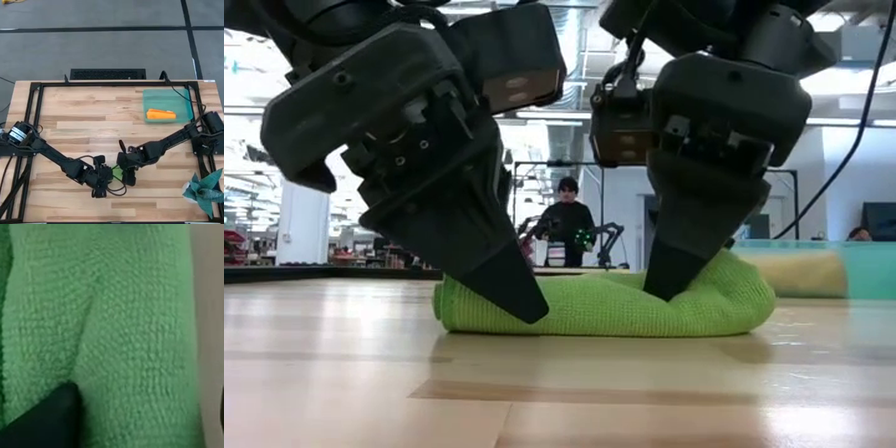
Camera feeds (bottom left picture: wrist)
Estimate the distance from the camera to the green roll near (97, 339). (Unit: centimetres) Round it.
10
Find the depth of the surface at (129, 411). (Unit: centimetres) Round it.
10
Range to the surface at (215, 338) in centimetres? Round it.
12
How far from the camera would you say the surface at (123, 416) is in centimetres? Round it.
10
Camera distance of the surface at (119, 434) in centimetres? Round it.
9
How far away from the viewer does the surface at (180, 314) sit in centimetres? Round it.
10
